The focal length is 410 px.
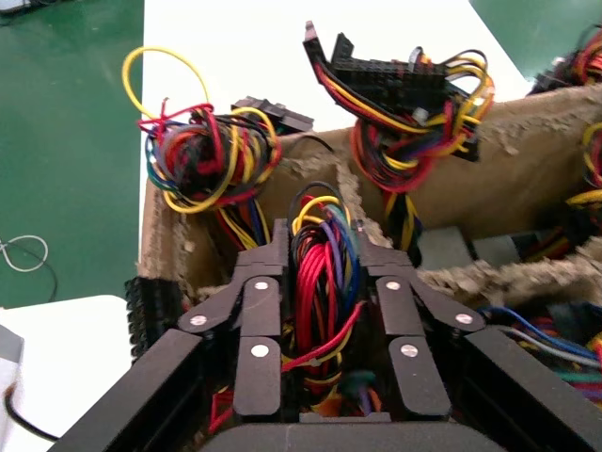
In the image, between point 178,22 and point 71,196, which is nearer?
point 178,22

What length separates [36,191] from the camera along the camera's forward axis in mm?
1444

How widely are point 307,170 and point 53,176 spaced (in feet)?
5.041

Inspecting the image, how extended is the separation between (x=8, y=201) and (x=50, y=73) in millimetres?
716

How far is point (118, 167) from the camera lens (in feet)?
4.894

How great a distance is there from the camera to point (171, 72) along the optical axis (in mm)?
692

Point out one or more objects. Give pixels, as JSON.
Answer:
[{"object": "power supply", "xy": [321, 282]}]

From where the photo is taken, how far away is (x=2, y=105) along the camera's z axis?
1701mm

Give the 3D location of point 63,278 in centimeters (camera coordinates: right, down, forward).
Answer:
(-74.4, 16.4, 125.8)

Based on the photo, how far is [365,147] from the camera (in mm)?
235

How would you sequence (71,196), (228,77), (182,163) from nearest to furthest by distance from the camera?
(182,163) → (228,77) → (71,196)

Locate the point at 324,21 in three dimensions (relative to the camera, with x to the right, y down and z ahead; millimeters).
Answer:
(42, -374, 751)

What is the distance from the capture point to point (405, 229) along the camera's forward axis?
29.9 centimetres

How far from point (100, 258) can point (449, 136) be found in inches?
51.12

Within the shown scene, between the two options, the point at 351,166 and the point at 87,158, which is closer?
the point at 351,166

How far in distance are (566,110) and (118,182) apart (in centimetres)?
145.0

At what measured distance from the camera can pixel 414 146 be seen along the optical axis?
0.753 ft

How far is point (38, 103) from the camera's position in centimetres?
170.2
